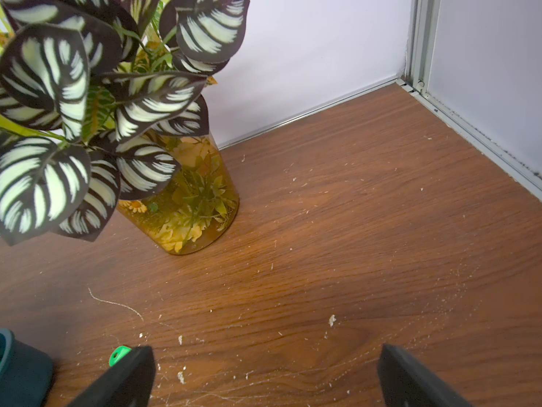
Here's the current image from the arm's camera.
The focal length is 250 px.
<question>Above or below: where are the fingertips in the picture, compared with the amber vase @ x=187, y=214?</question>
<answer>below</answer>
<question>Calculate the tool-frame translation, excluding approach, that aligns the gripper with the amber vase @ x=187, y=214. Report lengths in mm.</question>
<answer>92 mm left, 46 mm down</answer>
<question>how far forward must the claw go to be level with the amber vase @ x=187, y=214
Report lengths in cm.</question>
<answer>22.4 cm</answer>
